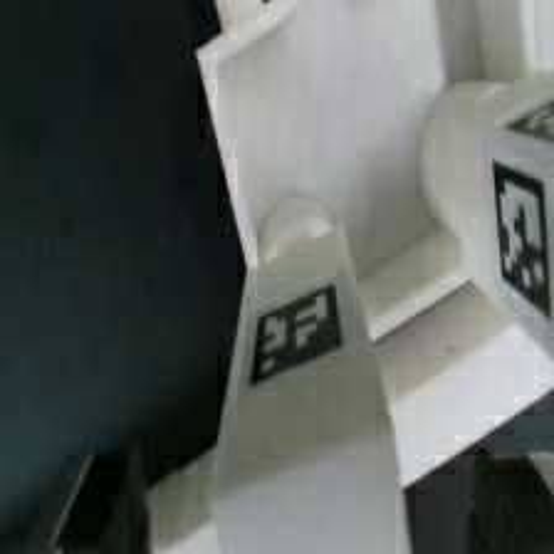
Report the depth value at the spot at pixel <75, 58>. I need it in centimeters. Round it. roughly 14 cm
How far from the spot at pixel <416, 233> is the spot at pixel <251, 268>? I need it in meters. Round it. roughly 0.07 m
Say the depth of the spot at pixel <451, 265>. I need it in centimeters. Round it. roughly 14 cm
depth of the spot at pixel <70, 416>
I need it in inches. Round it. roughly 6 in
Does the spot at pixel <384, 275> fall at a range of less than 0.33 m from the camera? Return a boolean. true
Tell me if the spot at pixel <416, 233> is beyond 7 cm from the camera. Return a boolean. true
